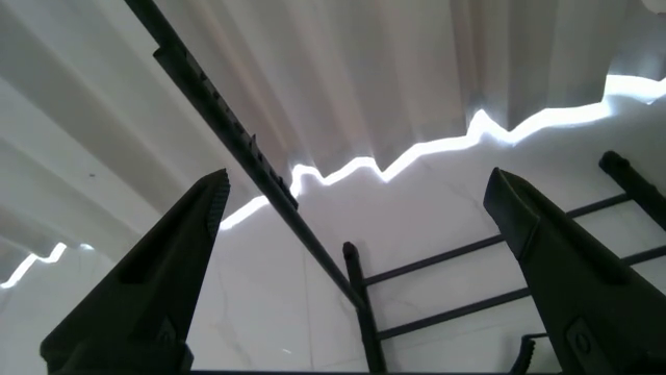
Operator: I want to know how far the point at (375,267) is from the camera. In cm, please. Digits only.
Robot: 90.4
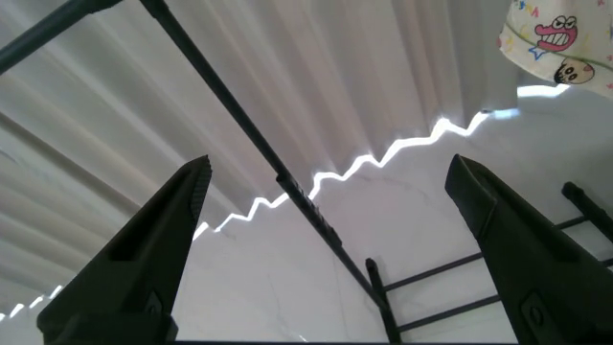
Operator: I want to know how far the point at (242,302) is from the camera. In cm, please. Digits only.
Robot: 127.9
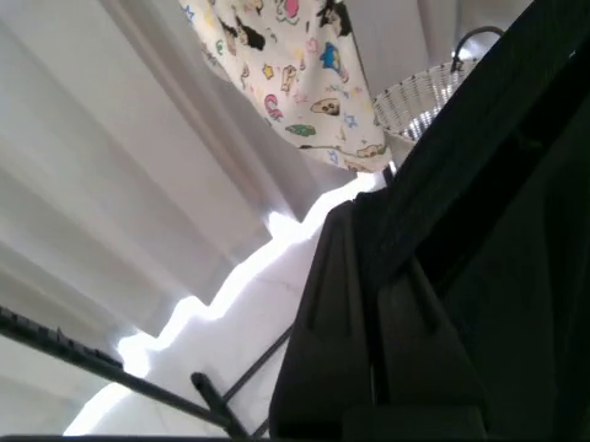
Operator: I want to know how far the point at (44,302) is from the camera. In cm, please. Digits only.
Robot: 104.6
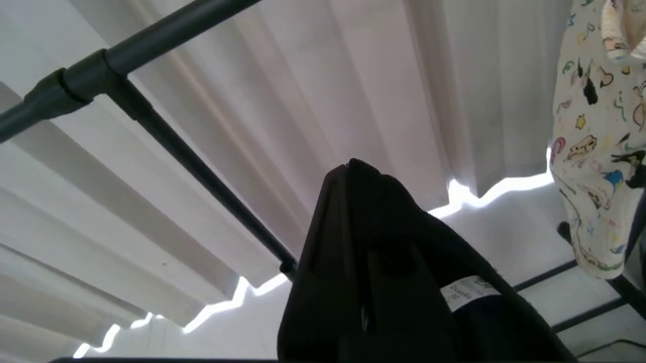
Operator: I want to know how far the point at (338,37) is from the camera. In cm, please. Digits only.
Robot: 72.4
